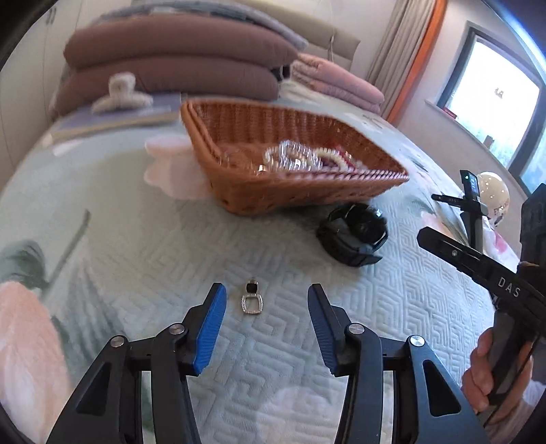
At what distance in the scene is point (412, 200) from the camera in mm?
355

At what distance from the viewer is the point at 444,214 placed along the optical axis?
39.6 centimetres

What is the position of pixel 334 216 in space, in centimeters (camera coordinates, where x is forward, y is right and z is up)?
(20.1, 6.5, 1.7)

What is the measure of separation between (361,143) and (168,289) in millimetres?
347

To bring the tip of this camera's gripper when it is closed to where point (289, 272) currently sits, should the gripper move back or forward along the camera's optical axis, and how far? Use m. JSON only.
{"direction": "forward", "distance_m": 0.040}

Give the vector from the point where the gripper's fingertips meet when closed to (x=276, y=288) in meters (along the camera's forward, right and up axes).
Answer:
(0.028, 0.006, -0.008)

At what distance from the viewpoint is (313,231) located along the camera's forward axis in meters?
0.21

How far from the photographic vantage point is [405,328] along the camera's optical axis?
16.2 centimetres

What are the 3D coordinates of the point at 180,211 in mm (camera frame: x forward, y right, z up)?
(180, -80, 20)

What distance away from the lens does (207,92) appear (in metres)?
0.43

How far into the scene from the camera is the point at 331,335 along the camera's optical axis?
0.239ft

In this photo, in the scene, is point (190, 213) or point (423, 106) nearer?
point (190, 213)

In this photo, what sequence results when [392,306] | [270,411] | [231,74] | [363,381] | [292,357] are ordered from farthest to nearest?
[231,74] → [392,306] → [292,357] → [270,411] → [363,381]

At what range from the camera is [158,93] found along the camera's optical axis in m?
0.36

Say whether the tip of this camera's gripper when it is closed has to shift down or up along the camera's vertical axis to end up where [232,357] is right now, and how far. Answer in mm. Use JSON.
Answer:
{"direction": "down", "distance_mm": 45}

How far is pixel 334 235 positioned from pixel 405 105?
221.2 centimetres

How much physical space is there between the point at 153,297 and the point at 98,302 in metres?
0.04

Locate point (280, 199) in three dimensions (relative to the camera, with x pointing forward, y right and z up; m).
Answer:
(0.174, 0.010, 0.028)

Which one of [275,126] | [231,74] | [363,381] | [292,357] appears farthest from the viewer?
[231,74]

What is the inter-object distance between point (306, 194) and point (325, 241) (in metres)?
0.05

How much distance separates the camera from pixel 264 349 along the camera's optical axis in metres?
0.13

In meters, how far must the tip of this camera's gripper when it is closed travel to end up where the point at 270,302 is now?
0.03

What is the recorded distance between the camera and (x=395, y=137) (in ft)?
2.80

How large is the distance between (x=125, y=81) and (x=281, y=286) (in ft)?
1.38

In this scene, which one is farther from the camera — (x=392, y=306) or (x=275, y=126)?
(x=275, y=126)

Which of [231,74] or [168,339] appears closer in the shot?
[168,339]

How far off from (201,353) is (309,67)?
144.4 cm
